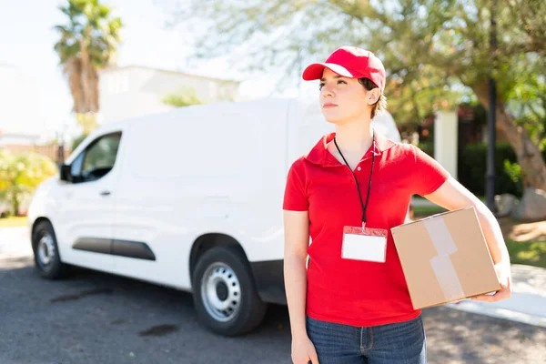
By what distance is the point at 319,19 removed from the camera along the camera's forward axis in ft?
28.9

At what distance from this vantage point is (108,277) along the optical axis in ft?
23.1

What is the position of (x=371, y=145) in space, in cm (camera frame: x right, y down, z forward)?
(38, -14, 202)

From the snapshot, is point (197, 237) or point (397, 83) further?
point (397, 83)

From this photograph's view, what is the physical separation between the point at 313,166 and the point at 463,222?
56 centimetres

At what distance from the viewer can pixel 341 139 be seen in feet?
6.61

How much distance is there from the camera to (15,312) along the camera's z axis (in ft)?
17.4

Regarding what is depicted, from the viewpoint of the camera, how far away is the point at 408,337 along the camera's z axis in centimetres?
192

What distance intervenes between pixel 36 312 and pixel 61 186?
1.72m

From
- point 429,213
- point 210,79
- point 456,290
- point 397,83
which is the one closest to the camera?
point 456,290

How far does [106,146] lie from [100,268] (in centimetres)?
147

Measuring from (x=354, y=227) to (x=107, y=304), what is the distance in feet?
14.8

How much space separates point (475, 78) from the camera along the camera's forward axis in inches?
328

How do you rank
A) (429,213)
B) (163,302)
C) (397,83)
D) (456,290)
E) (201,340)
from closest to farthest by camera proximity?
(456,290), (201,340), (163,302), (397,83), (429,213)

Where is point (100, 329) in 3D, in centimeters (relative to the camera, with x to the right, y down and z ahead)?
(-158, 135, 482)

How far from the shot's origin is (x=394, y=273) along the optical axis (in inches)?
74.9

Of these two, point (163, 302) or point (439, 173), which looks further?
point (163, 302)

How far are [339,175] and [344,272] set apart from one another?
1.14 feet

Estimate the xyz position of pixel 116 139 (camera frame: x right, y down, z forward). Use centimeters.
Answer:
(-180, -49, 607)

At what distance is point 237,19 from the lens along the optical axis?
9195mm

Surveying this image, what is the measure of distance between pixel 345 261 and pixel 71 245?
516cm

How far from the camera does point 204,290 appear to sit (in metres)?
4.71
